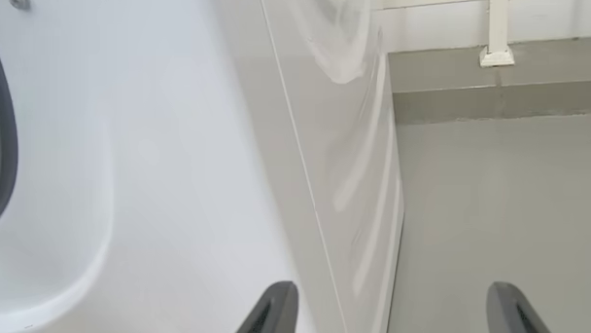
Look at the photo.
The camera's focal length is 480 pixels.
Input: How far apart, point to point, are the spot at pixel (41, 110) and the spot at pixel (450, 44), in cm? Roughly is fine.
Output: About 110 cm apart.
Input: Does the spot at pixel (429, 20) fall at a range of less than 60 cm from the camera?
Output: no
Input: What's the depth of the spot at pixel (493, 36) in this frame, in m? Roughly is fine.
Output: 1.10 m from the camera.
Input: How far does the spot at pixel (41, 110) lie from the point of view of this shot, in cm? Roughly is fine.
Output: Somewhere near 29 cm.
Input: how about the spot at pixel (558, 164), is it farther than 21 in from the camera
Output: yes
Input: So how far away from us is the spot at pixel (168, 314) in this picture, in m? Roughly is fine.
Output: Looks like 0.33 m.
